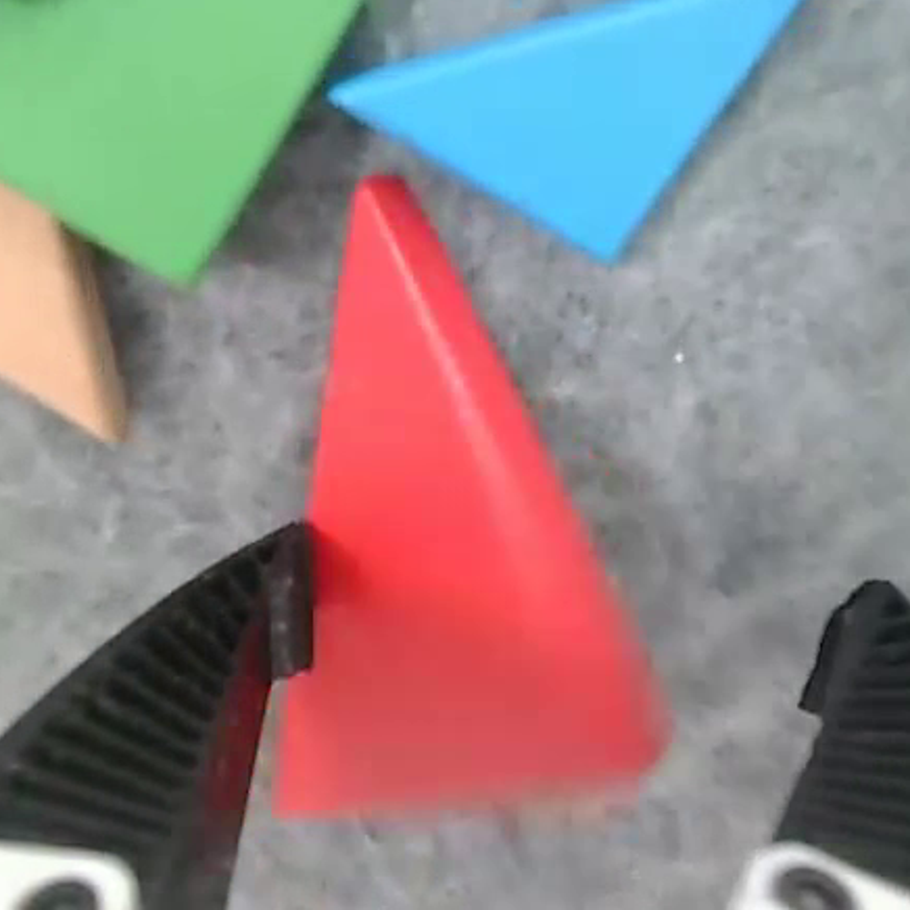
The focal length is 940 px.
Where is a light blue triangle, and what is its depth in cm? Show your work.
Pixel: (572, 115)
Endpoints: (576, 15), (635, 228)
Size in the image = √((635 − 576)² + (228 − 15)²) = 221 px
Real size ≈ 2.1 cm
Distance = focal length × real size / size in the image = 940 × 2.1 / 221 = 8.9 cm
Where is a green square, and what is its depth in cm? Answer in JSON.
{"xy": [132, 84], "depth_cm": 8.6}
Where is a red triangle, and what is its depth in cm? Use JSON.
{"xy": [481, 675], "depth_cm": 11.0}
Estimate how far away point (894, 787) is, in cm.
8.3
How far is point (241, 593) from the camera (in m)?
0.107
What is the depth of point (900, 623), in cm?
10.1
